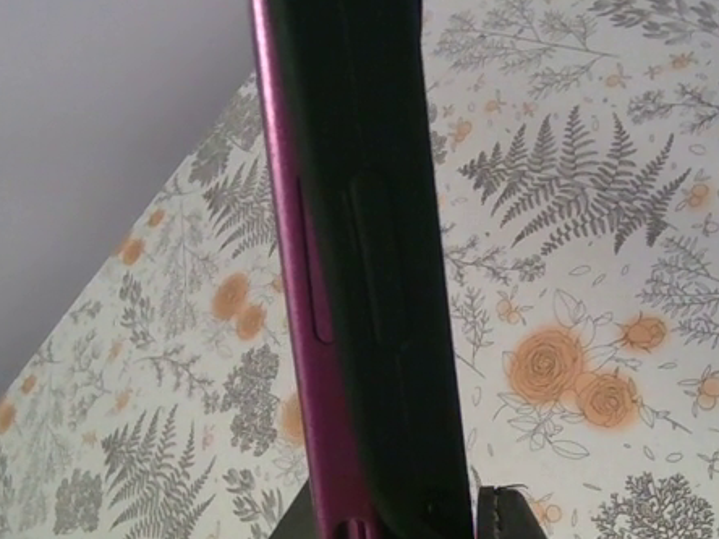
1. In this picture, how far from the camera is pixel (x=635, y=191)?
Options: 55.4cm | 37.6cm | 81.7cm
37.6cm
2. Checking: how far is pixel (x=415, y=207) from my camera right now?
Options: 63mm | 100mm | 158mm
63mm
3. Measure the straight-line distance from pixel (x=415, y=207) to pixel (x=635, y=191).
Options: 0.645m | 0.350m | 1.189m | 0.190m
0.350m
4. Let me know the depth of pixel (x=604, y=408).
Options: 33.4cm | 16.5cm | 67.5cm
33.4cm
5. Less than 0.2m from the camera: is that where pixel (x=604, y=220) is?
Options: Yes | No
No
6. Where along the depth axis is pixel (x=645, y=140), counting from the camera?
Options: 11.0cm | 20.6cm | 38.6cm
38.6cm
